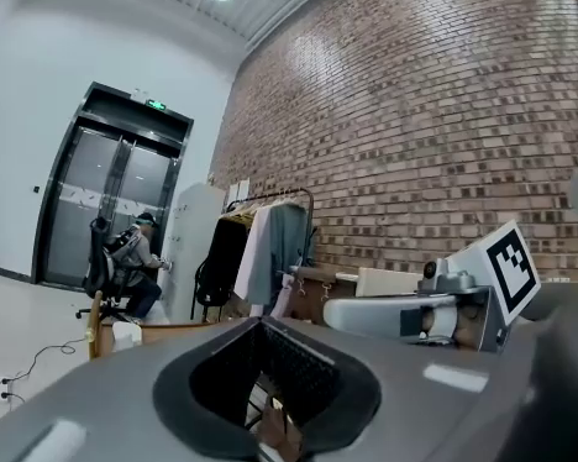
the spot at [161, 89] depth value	2373 millimetres
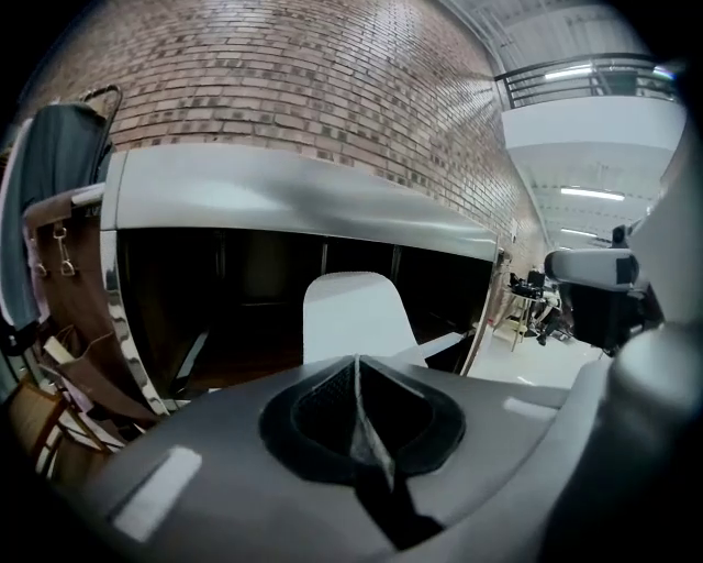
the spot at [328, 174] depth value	156 millimetres
